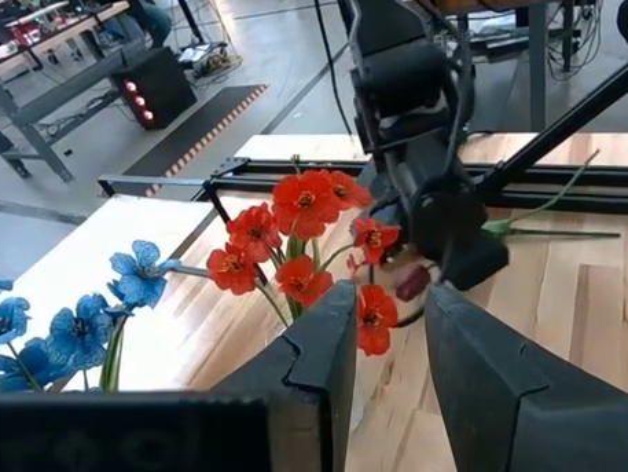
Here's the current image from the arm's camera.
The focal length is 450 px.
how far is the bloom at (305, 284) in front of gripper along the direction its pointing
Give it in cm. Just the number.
14.5
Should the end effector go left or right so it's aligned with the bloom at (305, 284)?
left
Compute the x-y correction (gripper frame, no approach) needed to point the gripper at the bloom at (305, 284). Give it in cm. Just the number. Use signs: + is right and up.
(-4.1, -6.9)
